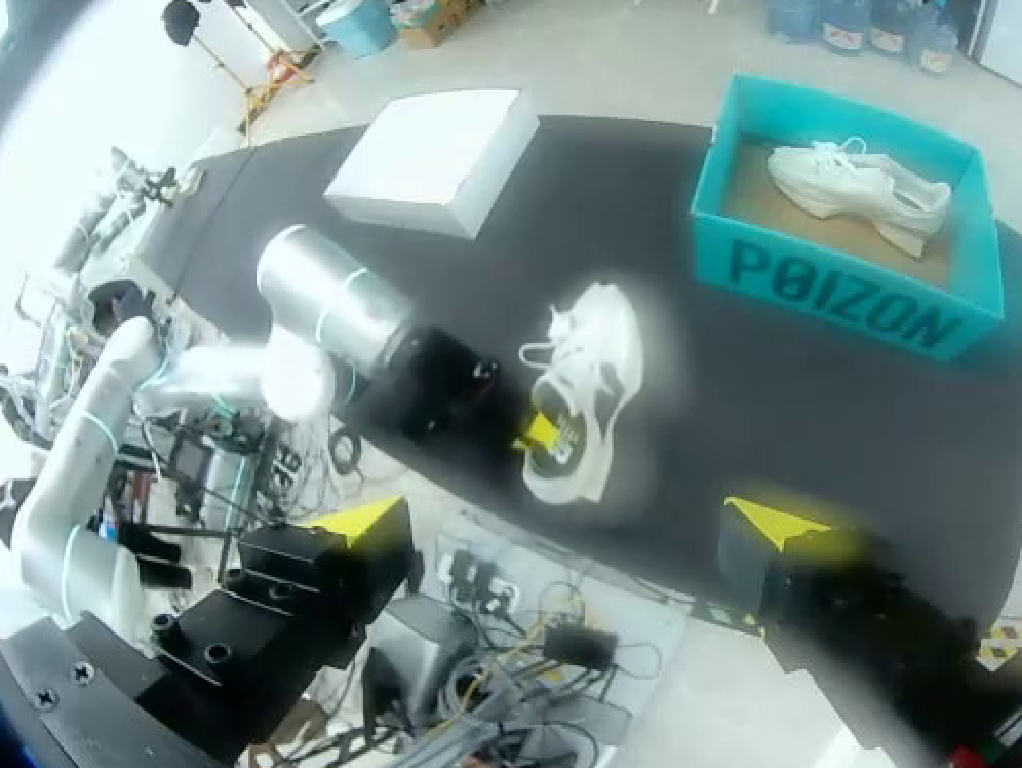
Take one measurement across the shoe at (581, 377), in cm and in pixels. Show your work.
True size ≈ 25.6 cm
Opposite edges: (579, 299), (585, 498)
Apparent size = √((585 − 579)² + (498 − 299)²) = 199 px
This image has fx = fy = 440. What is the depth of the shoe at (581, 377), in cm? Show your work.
Depth = focal length × true size / apparent size = 440 × 25.6 / 199 = 56.6 cm
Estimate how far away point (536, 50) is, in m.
2.127
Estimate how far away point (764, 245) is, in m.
0.440
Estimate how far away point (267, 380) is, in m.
0.411
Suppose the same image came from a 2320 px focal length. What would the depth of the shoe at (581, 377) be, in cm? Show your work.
Depth = focal length × true size / apparent size = 2320 × 25.6 / 199 = 298.5 cm
